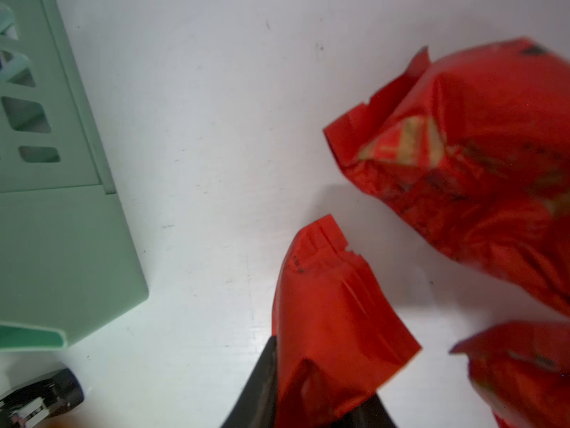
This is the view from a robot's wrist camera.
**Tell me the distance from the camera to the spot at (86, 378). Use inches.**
7.7 inches

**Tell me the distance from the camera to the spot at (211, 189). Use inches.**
4.8 inches

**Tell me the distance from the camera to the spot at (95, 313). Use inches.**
5.0 inches

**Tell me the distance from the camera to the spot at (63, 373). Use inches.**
7.8 inches

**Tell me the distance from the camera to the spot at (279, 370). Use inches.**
2.6 inches

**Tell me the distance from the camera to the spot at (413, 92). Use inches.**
2.4 inches

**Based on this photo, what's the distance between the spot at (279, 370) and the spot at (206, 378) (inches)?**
4.4 inches

